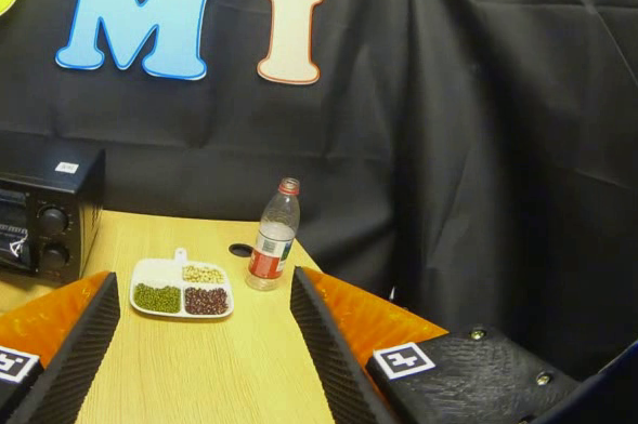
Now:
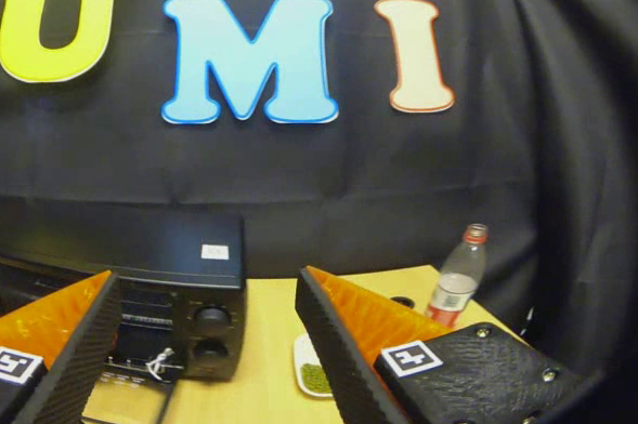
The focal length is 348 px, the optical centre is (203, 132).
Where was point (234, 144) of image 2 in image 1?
[113, 90]
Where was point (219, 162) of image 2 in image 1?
[98, 104]
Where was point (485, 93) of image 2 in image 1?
[356, 76]
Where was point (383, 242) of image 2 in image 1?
[237, 192]
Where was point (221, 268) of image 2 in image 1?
[67, 178]
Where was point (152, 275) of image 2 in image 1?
[14, 177]
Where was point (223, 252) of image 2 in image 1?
[73, 168]
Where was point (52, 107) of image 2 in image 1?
out of view
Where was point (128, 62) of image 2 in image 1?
[34, 13]
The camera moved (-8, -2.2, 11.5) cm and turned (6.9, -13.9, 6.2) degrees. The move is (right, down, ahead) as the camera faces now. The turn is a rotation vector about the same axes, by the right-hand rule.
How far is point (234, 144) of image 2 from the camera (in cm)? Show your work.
Match in image 1: (113, 90)
Lens distortion: too large to triangulate
Depth by eye ≈ 62.1 cm
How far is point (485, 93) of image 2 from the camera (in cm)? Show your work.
Match in image 1: (356, 76)
Lens distortion: too large to triangulate
Depth by eye ≈ 58.4 cm
